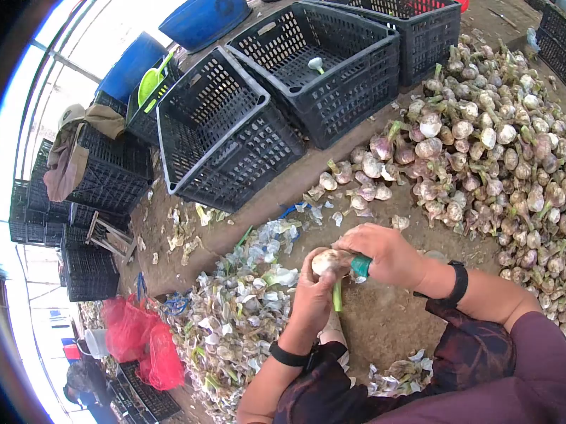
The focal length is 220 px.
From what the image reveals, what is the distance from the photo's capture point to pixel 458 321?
201mm

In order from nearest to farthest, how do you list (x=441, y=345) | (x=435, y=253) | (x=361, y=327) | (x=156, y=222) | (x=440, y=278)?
1. (x=440, y=278)
2. (x=441, y=345)
3. (x=435, y=253)
4. (x=361, y=327)
5. (x=156, y=222)

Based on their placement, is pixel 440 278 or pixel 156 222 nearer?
pixel 440 278

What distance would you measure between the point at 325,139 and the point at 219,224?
1.274ft

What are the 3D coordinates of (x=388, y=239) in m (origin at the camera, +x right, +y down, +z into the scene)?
(0.127, 0.033, 0.241)

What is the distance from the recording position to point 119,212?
889 mm

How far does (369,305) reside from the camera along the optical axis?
546 mm

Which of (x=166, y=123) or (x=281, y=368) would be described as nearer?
(x=281, y=368)

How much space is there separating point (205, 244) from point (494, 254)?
904 millimetres

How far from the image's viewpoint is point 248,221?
2.135ft

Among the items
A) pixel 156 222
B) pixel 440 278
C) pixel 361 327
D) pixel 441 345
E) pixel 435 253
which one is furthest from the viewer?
pixel 156 222

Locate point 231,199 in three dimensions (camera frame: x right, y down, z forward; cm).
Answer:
(-14.2, -3.5, 58.4)

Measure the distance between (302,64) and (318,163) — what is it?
38.6cm

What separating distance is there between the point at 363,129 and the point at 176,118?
2.082 ft

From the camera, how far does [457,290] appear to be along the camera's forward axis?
0.203 metres

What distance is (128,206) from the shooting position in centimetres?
88.7

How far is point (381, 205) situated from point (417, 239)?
14.8cm

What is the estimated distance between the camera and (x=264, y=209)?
630mm

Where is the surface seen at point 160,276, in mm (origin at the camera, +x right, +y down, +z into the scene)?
(-493, 245, 733)

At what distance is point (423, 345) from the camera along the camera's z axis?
0.455m

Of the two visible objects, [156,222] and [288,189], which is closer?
[288,189]

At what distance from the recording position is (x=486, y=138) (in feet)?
1.037

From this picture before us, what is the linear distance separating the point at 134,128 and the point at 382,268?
39.51 inches
